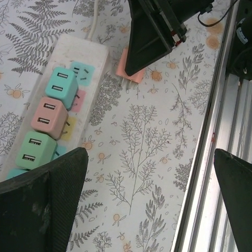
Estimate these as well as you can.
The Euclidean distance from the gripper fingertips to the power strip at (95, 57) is 0.220 metres.
